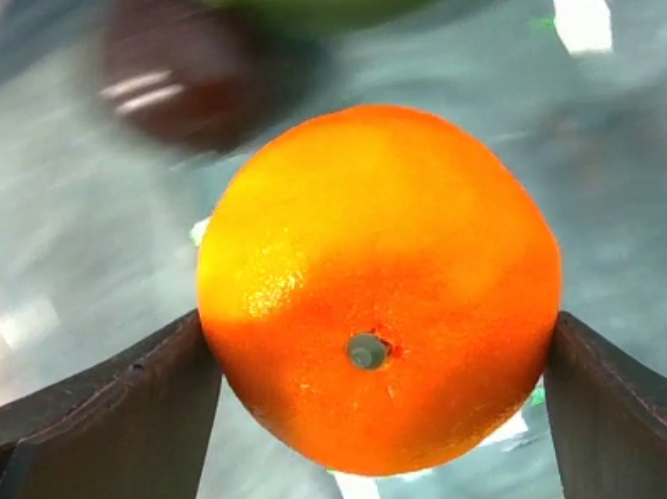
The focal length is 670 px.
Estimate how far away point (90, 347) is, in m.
0.310
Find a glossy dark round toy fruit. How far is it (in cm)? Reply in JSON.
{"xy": [185, 63], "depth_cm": 20.5}
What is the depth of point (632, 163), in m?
0.224
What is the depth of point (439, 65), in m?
0.239
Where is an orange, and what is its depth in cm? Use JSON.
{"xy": [378, 286], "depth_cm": 11.0}
